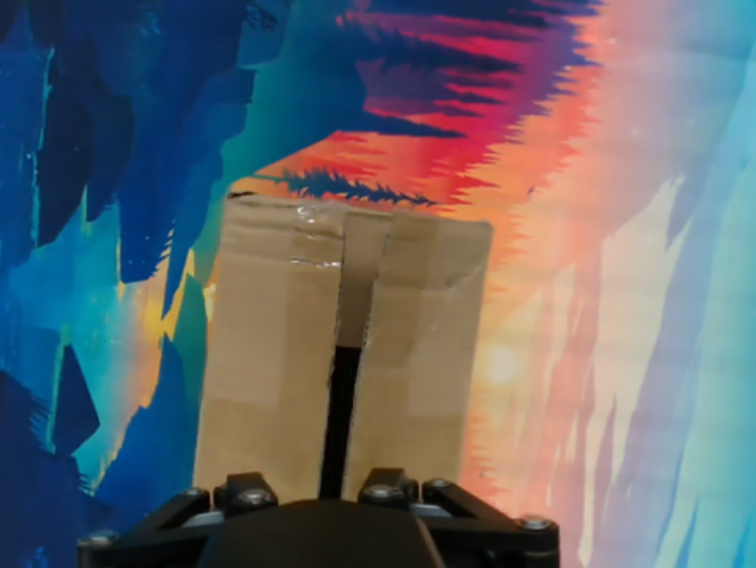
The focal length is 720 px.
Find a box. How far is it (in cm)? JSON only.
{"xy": [350, 280], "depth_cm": 29.0}
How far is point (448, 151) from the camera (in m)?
0.429
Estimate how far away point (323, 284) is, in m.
0.280
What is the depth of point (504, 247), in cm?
43.4
